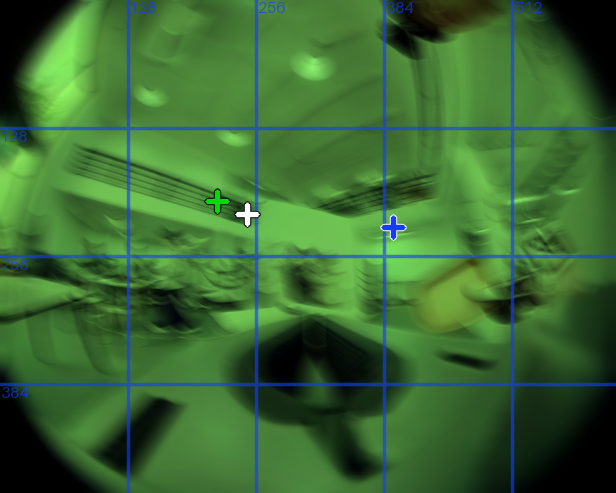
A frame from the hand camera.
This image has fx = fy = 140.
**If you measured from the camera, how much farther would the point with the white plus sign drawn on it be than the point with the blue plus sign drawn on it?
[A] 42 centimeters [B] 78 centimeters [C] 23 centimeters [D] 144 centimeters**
B

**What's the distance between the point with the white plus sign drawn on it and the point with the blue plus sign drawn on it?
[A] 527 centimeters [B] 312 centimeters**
A

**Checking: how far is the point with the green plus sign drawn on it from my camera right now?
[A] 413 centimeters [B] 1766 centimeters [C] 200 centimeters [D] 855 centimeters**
A

